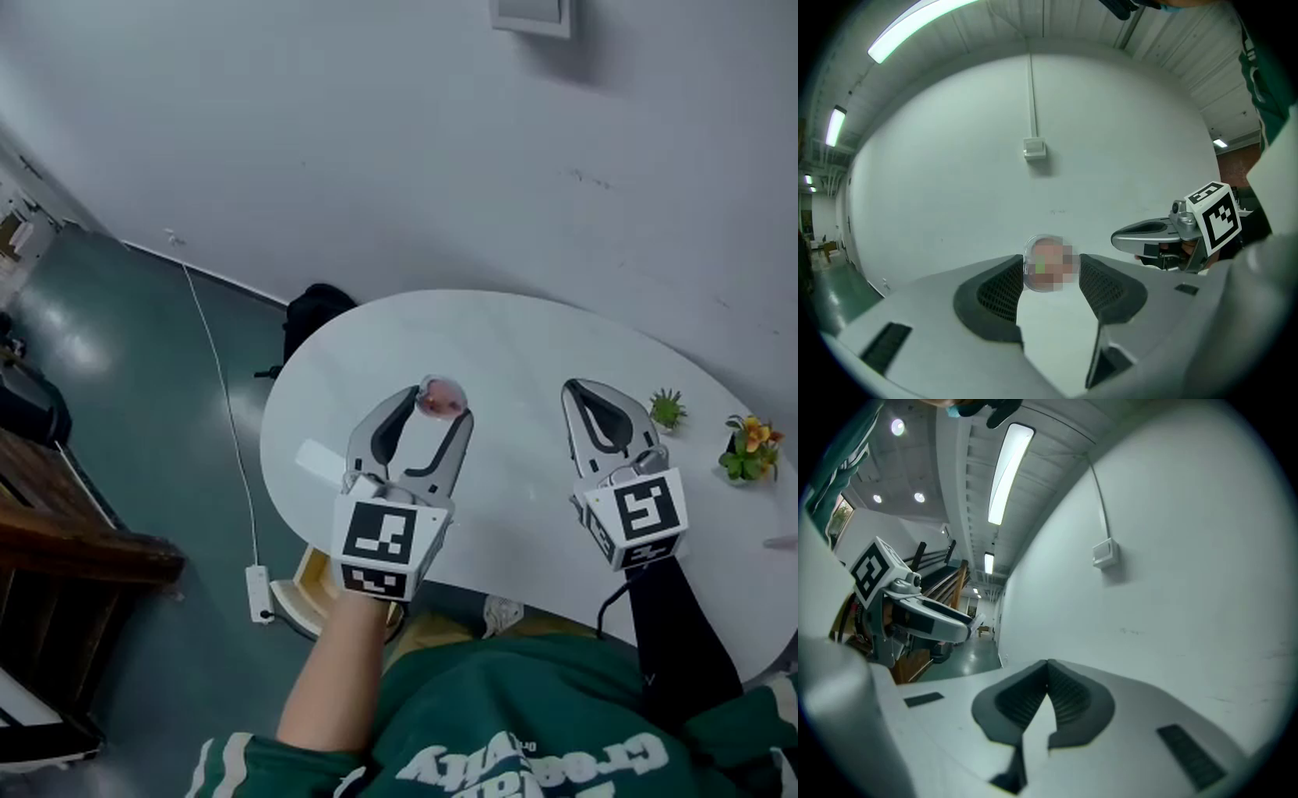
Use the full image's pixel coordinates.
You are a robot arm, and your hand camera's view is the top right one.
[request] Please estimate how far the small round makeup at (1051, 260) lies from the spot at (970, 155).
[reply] approximately 59.0 centimetres
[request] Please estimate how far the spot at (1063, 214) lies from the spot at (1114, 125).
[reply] approximately 51.6 centimetres
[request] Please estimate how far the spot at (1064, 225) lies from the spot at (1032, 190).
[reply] approximately 19.8 centimetres
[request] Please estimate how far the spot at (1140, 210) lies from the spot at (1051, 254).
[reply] approximately 58.5 centimetres
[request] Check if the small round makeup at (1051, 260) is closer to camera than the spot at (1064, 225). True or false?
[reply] true
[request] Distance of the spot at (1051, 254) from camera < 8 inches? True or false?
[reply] true
